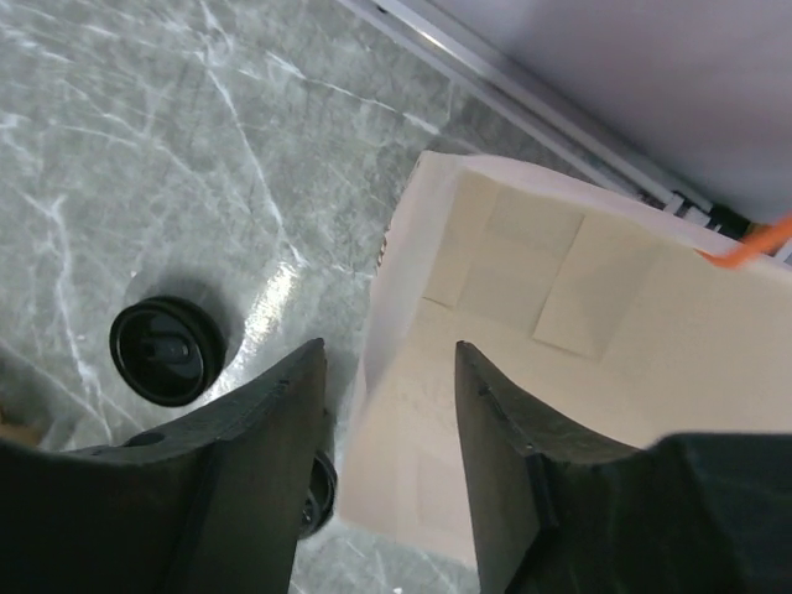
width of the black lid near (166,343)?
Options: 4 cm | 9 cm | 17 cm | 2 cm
9 cm
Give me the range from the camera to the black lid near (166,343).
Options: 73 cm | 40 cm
40 cm
